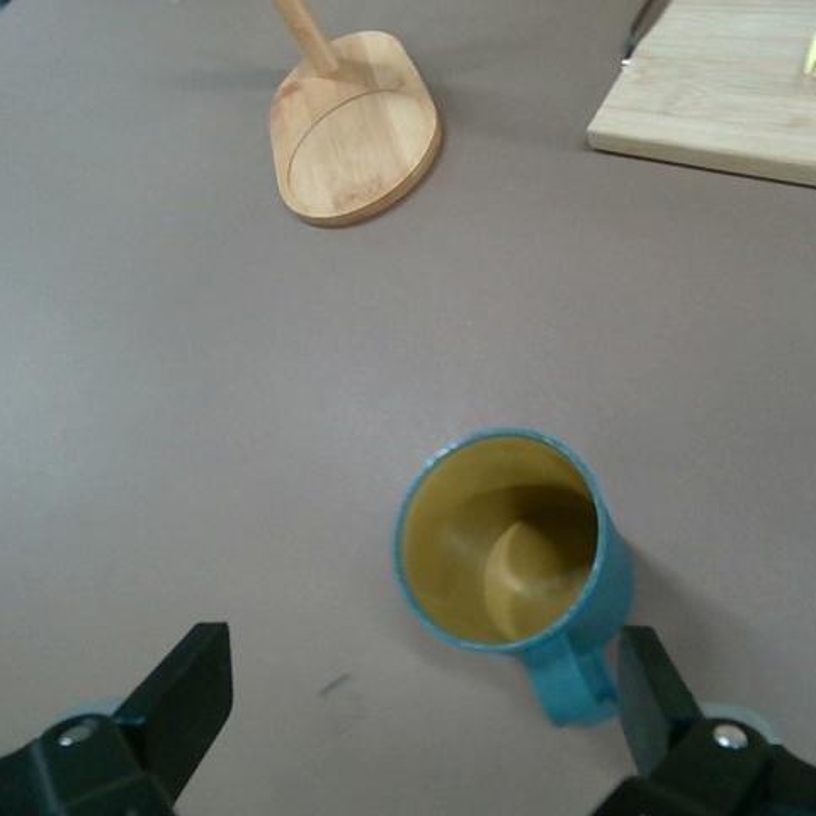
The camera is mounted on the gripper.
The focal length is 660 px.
I need the approach-axis distance from the fingertips to the cup at pixel [512, 556].
16.0cm.

What's the lateral misalignment of the cup at pixel [512, 556] relative to the jaws?
3.3cm right.

